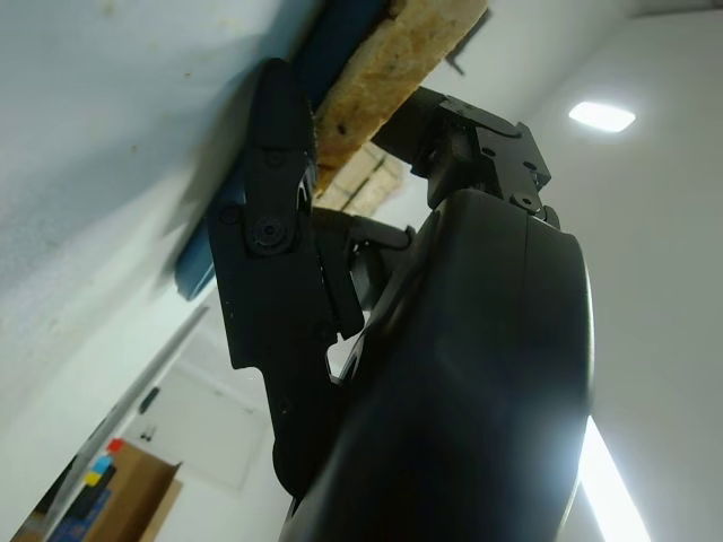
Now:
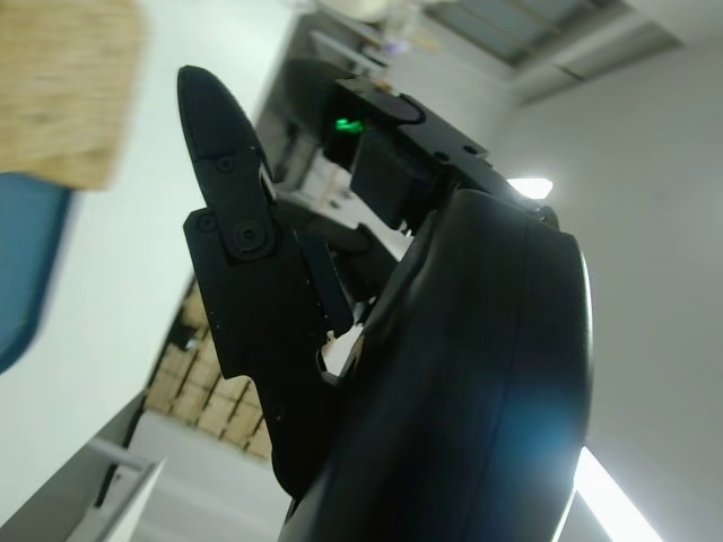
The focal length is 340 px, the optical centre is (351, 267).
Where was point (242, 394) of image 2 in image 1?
hidden
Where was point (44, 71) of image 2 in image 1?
out of view
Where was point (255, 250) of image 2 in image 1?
on the gripper
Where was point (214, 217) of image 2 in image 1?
on the gripper
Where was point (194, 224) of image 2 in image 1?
on the gripper
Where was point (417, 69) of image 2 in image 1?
out of view
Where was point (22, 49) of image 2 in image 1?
out of view
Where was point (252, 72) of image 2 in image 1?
out of view
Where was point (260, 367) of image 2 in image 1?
on the gripper
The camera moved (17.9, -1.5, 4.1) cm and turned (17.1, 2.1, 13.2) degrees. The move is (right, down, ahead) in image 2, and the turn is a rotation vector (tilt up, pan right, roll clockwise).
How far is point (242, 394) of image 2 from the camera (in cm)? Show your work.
Match in image 1: hidden, so can't triangulate
Depth by eye ≈ 307.5 cm
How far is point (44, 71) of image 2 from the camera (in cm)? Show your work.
Match in image 1: out of view, so can't triangulate
Depth by eye ≈ 17.9 cm
